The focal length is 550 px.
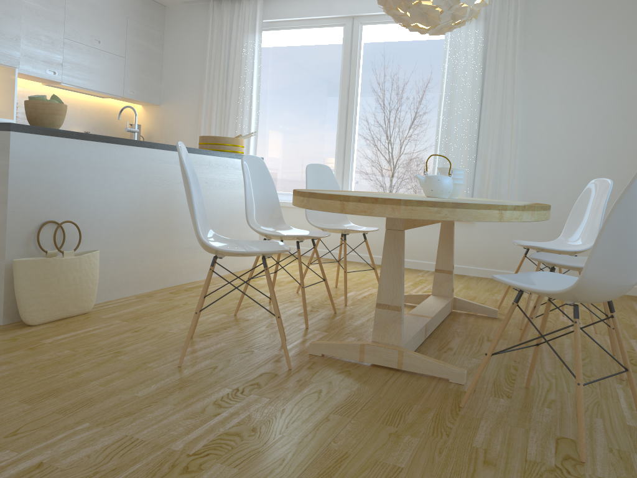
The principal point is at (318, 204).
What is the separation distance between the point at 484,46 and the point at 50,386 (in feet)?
14.5

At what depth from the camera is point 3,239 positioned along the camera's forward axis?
2.58 m

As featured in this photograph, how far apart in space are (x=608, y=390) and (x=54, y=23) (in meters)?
5.18

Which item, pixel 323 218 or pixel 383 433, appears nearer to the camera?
pixel 383 433

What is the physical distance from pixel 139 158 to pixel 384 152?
2.77 m

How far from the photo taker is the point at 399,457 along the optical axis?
5.12ft

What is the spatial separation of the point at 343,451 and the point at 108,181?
7.13 feet

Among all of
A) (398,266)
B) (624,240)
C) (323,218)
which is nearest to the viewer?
(624,240)

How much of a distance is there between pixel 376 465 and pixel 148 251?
93.3 inches

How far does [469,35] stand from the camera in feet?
16.4

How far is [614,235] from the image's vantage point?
1.61m

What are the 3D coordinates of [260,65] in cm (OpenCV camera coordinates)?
(-62, -149, 590)

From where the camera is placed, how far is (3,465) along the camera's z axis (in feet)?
4.55

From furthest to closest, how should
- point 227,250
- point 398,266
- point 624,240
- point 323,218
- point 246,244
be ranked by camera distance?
1. point 323,218
2. point 246,244
3. point 398,266
4. point 227,250
5. point 624,240

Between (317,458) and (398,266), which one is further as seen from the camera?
(398,266)

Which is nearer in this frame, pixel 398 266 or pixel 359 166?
pixel 398 266

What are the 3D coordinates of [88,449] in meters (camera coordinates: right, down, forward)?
(-0.63, 0.67, 1.50)

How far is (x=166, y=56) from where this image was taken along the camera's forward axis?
642 centimetres

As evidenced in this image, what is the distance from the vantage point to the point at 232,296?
354 cm

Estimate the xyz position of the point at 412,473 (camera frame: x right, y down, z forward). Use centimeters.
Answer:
(25, 72, 148)

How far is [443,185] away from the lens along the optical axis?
2620mm

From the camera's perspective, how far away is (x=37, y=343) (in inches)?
93.0

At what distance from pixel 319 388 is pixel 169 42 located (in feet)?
17.5
